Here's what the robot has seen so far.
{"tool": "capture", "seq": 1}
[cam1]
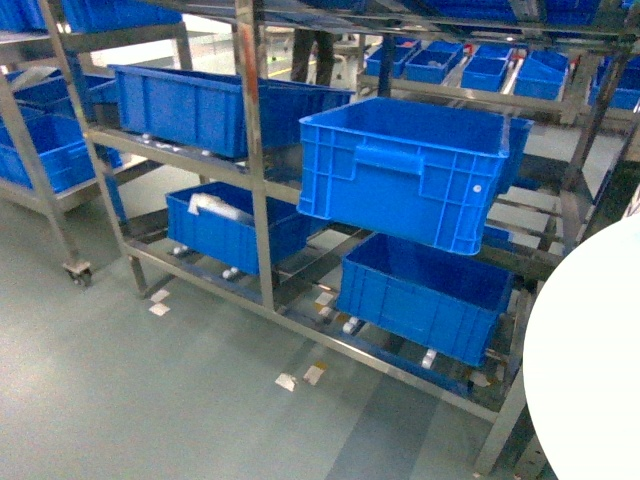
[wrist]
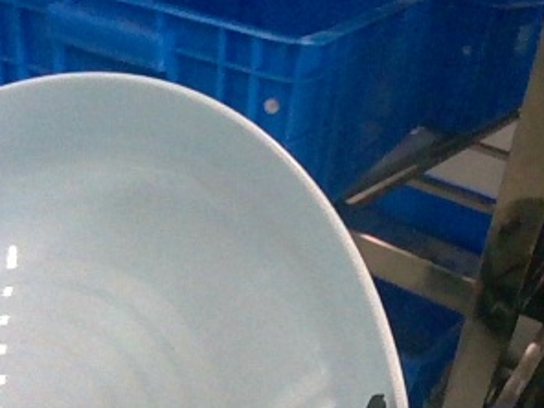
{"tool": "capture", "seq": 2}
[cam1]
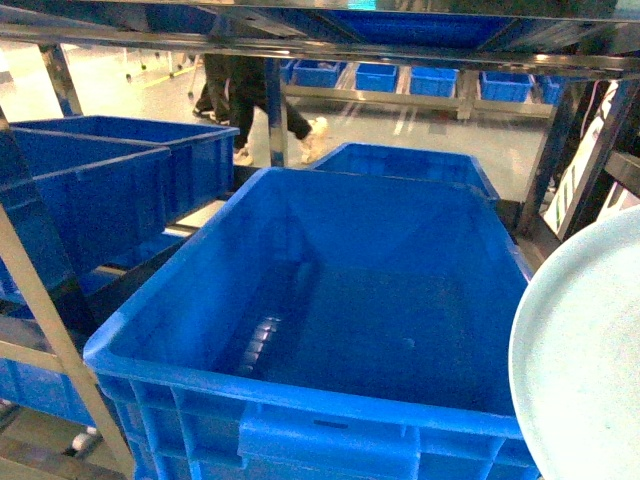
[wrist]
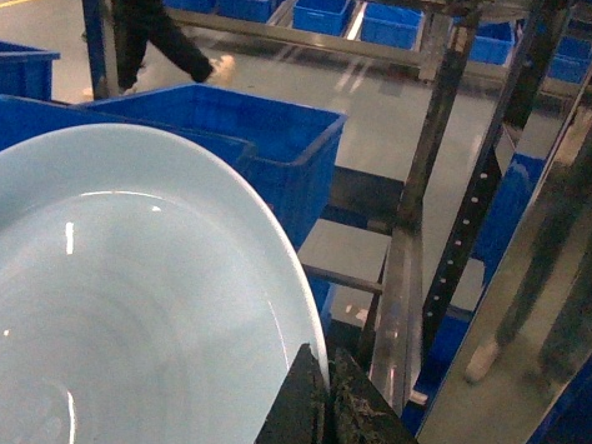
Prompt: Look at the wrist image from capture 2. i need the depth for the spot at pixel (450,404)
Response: roughly 7.3 inches

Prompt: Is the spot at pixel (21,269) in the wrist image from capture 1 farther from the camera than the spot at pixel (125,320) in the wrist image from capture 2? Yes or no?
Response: yes

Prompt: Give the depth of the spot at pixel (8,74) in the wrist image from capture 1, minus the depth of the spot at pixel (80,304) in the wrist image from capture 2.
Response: 21.7 inches

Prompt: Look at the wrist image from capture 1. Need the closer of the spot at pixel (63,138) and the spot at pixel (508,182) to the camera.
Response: the spot at pixel (63,138)

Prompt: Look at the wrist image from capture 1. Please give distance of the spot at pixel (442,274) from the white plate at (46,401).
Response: roughly 21.7 inches

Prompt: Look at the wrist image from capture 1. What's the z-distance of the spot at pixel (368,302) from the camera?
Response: roughly 3.9 inches

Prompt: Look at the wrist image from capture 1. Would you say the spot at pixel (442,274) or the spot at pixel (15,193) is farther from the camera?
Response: the spot at pixel (442,274)

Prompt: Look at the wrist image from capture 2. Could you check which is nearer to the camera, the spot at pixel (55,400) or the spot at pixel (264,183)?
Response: the spot at pixel (55,400)

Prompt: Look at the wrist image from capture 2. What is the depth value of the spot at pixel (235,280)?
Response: roughly 5.0 inches

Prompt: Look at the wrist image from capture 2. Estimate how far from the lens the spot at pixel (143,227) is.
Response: roughly 5.8 inches

